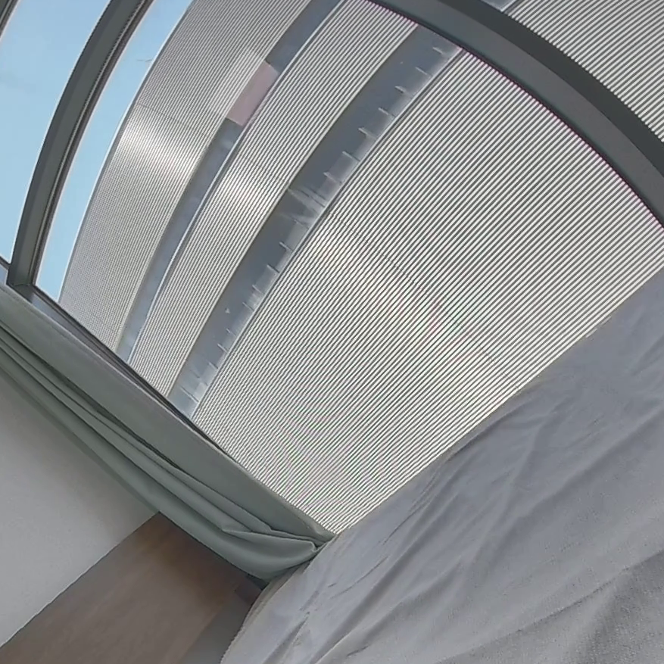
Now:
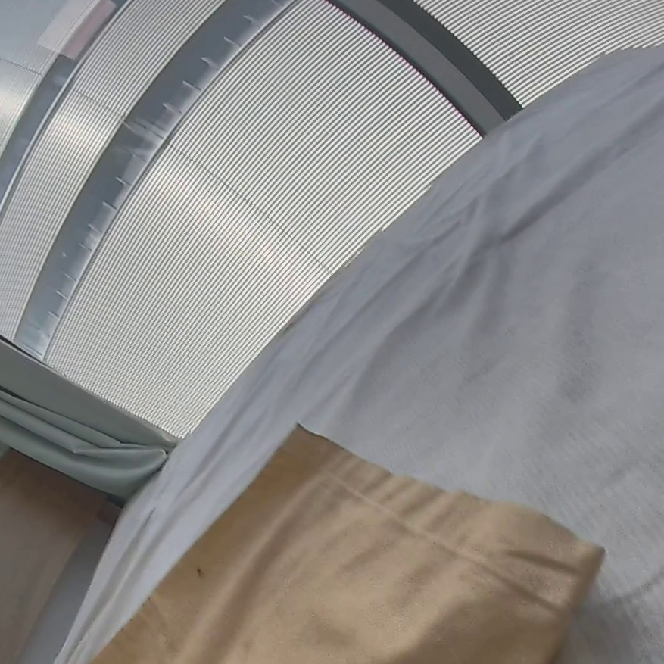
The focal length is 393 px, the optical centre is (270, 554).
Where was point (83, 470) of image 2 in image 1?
[230, 549]
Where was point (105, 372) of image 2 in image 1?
[266, 456]
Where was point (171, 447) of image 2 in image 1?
[321, 541]
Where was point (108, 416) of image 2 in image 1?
[263, 500]
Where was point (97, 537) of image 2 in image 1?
[231, 615]
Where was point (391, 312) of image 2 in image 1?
[625, 512]
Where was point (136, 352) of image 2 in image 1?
[299, 442]
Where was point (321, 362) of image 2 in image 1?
[527, 540]
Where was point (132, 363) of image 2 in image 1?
[293, 452]
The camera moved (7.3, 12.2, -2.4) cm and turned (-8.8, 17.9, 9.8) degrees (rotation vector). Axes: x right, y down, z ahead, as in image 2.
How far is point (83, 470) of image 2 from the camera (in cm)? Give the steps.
Same point in image 1: (230, 549)
Lens distortion: too large to triangulate
Depth by eye ≈ 117.7 cm
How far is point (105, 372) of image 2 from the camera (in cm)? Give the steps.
Same point in image 1: (266, 456)
Lens distortion: too large to triangulate
Depth by eye ≈ 109.9 cm
